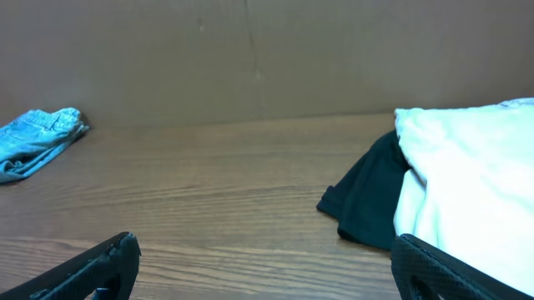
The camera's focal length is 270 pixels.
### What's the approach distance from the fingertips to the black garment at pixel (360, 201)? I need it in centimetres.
approximately 20.7cm

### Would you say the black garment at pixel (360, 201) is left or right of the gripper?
right

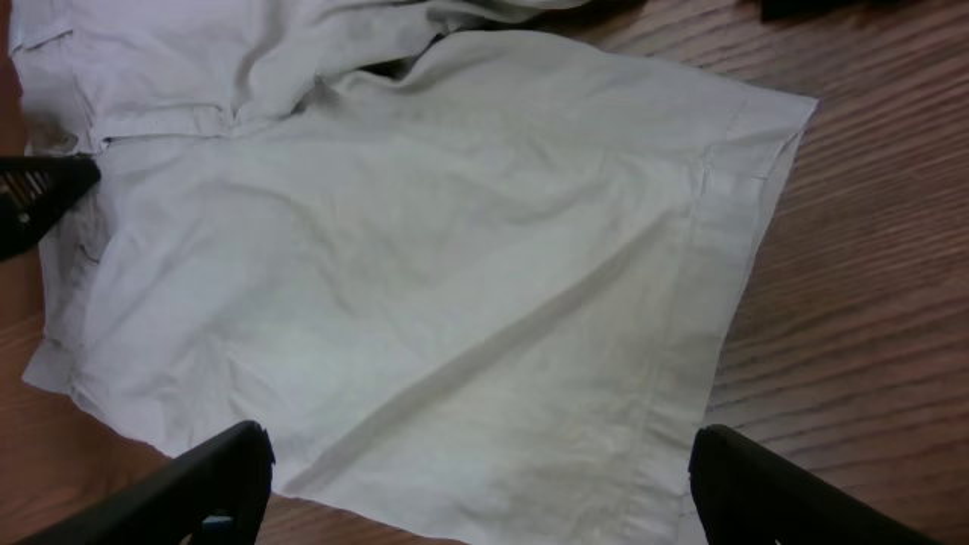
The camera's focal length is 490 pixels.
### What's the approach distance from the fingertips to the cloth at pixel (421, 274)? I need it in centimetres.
approximately 19.5cm

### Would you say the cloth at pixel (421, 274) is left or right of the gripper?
left

